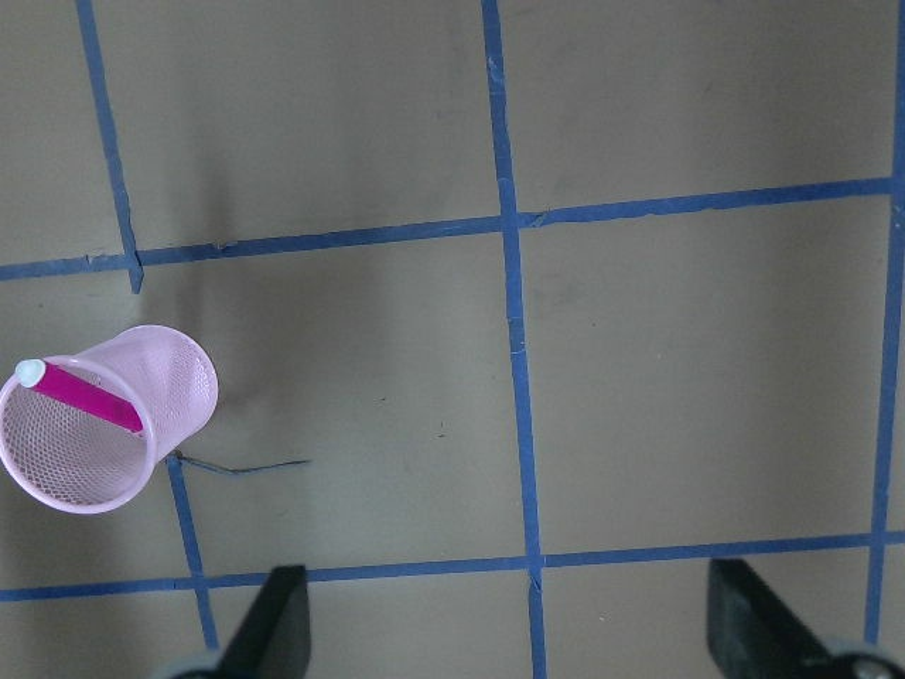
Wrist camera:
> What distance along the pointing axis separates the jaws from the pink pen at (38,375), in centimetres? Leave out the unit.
16.9
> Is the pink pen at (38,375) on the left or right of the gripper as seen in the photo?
left
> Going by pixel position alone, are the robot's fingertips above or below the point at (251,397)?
below
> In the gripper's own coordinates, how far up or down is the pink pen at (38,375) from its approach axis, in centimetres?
2.1 up
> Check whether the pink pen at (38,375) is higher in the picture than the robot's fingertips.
yes
